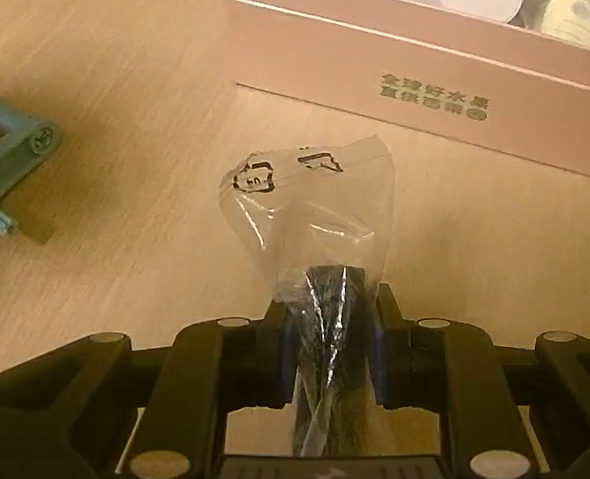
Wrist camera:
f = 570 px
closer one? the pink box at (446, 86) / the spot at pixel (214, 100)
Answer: the pink box at (446, 86)
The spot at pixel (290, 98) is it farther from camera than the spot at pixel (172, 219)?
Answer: yep
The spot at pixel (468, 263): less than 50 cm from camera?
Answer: yep
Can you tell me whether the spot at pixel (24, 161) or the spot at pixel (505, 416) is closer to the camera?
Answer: the spot at pixel (505, 416)
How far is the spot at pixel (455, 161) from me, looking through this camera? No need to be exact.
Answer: 25 cm
